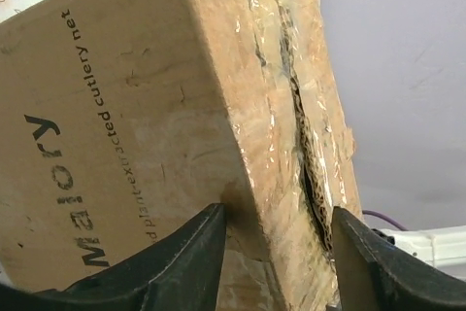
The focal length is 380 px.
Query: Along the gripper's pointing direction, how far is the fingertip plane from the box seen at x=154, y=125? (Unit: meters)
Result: 0.026 m
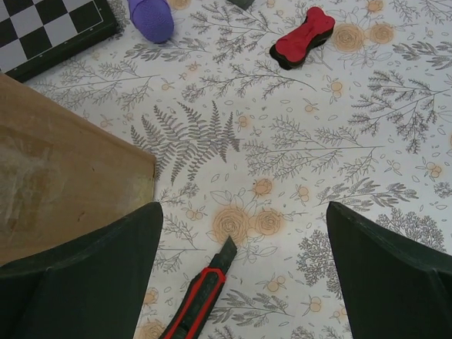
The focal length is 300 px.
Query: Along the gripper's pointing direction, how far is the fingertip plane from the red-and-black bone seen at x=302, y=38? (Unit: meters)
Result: 0.258 m
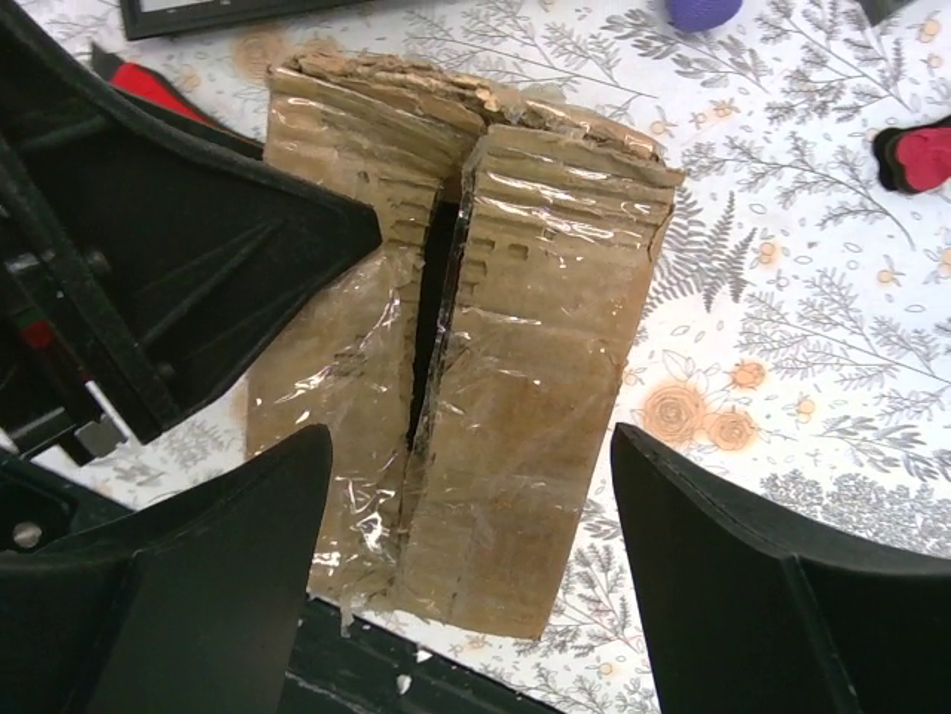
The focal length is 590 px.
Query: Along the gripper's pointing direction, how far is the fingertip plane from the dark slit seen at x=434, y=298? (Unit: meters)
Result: 0.052 m
